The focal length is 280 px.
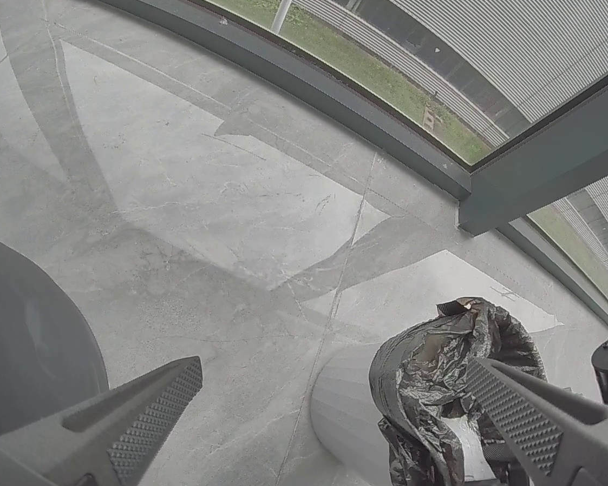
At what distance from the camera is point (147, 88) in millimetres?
428

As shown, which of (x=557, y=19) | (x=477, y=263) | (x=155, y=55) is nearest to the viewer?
(x=557, y=19)

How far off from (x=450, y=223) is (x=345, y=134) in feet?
1.07

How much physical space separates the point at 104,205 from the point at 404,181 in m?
0.57

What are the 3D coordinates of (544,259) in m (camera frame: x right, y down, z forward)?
(0.767, 0.066, 0.710)

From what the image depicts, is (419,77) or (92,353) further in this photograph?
(419,77)

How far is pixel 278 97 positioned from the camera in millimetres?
533

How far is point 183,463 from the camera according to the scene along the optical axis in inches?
11.57

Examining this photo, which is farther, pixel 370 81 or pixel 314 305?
pixel 370 81

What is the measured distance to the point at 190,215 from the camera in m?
0.40

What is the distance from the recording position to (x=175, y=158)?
41.4 cm

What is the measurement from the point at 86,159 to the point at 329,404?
1.611 ft

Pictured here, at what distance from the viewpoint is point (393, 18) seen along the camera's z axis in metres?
0.41

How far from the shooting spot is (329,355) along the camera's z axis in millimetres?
412

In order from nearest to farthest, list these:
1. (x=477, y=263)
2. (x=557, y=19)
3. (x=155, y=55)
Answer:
(x=557, y=19) < (x=155, y=55) < (x=477, y=263)

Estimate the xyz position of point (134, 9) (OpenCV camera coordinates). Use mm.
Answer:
(-388, -501, 444)

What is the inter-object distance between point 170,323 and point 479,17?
70.2cm

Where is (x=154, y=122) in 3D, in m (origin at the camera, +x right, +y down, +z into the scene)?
(-0.253, -0.197, 0.417)

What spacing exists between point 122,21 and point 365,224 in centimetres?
68.4

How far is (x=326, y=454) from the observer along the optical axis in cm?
35.9

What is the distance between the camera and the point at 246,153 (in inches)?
18.31

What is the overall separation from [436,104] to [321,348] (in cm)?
55.8

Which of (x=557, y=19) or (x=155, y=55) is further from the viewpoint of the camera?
(x=155, y=55)
